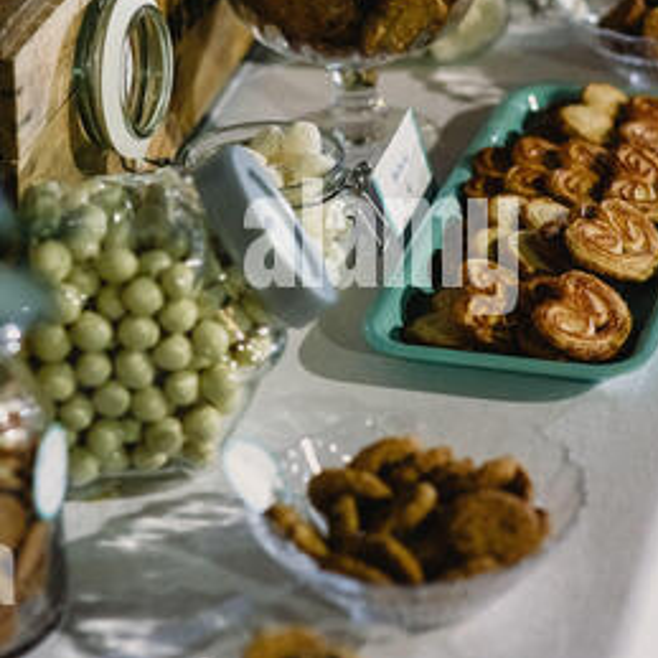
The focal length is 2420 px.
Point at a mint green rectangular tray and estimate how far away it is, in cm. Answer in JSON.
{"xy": [641, 298], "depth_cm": 171.7}
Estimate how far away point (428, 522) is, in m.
1.41
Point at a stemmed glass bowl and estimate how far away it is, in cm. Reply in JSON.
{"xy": [346, 54], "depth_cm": 180.7}
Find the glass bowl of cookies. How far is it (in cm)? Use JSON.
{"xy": [400, 514], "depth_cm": 140.8}
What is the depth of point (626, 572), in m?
1.45
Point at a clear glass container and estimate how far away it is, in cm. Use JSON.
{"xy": [141, 329], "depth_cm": 146.9}
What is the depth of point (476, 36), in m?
2.07
